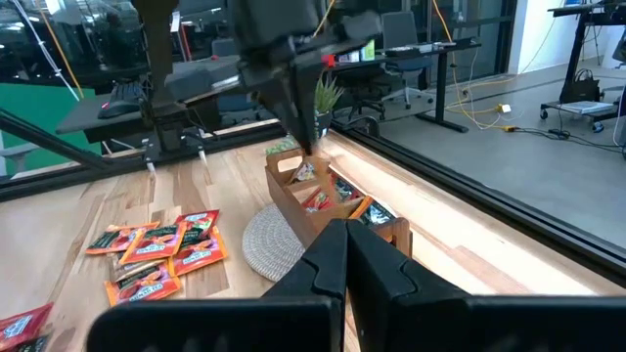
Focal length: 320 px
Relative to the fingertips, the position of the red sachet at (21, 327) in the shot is lower.
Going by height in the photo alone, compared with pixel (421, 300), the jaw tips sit higher.
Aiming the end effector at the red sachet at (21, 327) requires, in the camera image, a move down.
